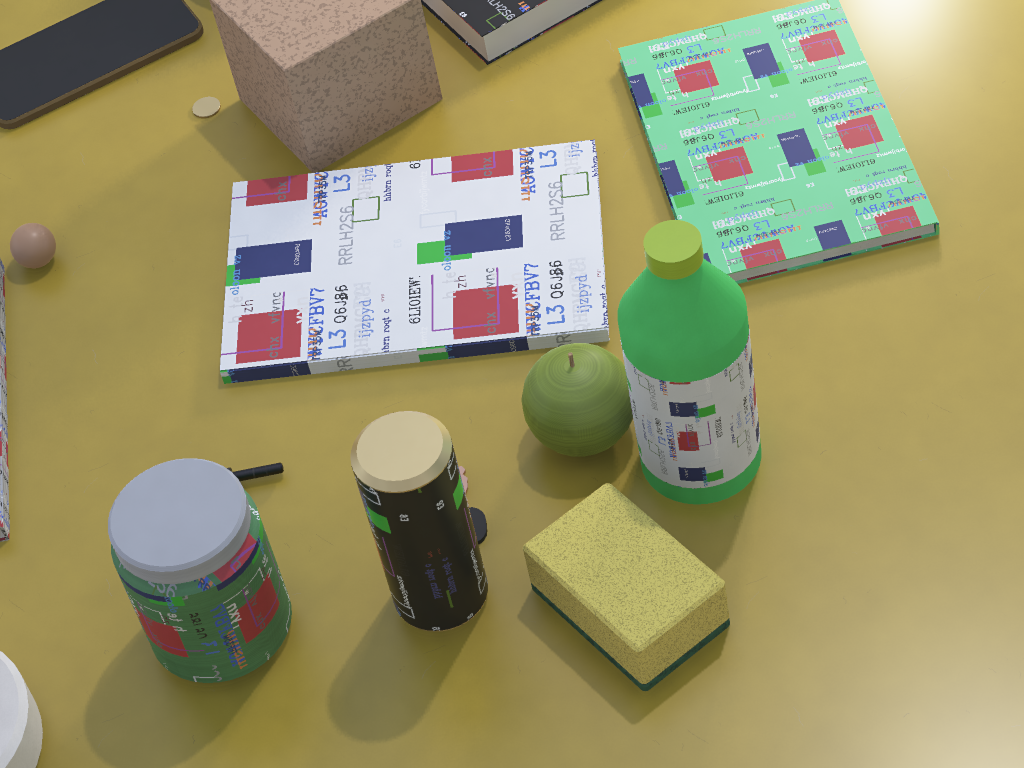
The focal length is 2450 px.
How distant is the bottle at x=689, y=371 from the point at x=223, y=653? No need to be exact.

29 cm

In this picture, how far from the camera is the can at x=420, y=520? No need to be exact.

126 cm

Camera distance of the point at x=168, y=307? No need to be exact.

153 cm

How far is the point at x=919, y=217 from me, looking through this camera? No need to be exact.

148 cm

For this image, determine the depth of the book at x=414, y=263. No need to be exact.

151 cm

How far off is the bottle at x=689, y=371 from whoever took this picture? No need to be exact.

129 cm

